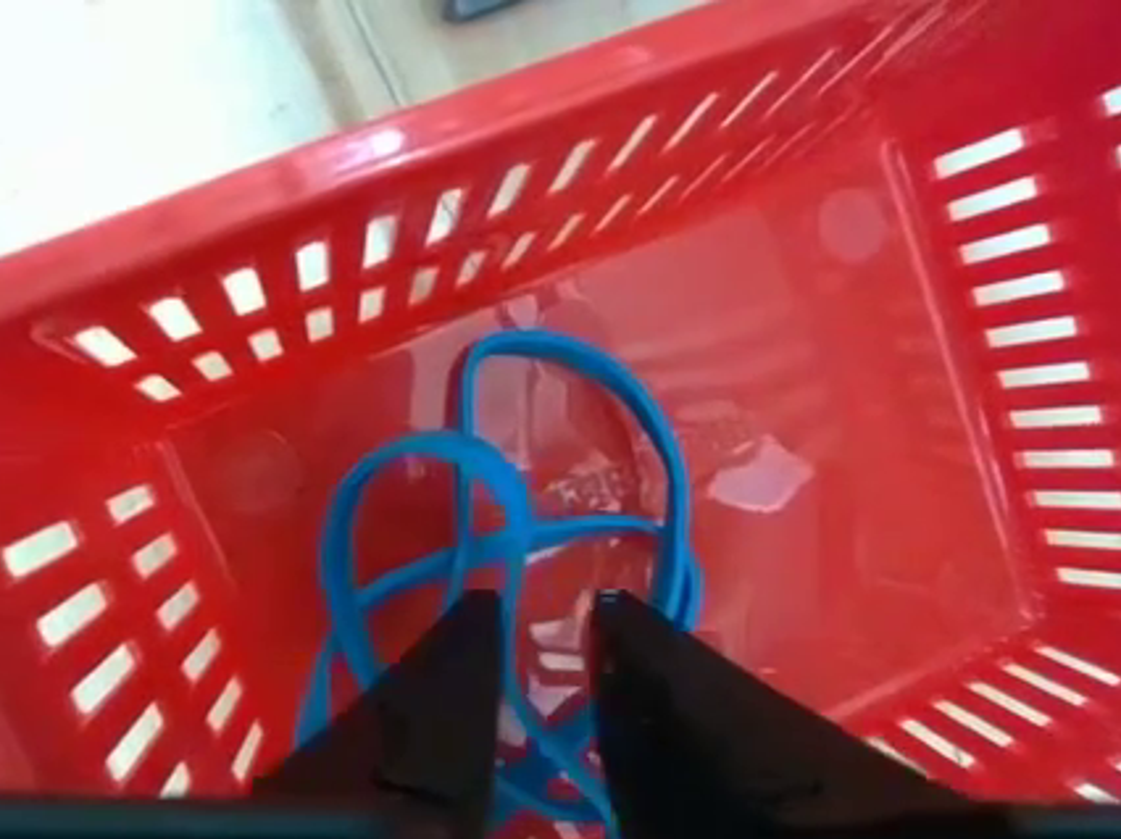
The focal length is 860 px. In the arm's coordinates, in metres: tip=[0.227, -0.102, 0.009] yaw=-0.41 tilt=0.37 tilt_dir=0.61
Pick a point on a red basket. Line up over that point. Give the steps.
Red basket: at (911, 222)
Going straight down, the gripper lands at: (504, 590)
Gap right in the image ~ 0.067 m
Gap up in the image ~ 0.059 m
Image right, in the arm's axes = (cos(yaw), sin(yaw)) = (cos(-0.41), sin(-0.41)) = (0.917, -0.399)
Image up, in the arm's axes = (-sin(yaw), cos(yaw)) = (0.399, 0.917)
Move = gap right * image right + gap up * image up = 0.067 * (0.917, -0.399) + 0.059 * (0.399, 0.917) = (0.085, 0.027) m
New position = tip + move = (0.227, -0.102) + (0.085, 0.027) = (0.312, -0.075) m
Length of the move = sqrt(0.085**2 + 0.027**2) = 0.089 m
Lined up to begin with (within 0.02 m)? 0.089 >= 0.02, so no
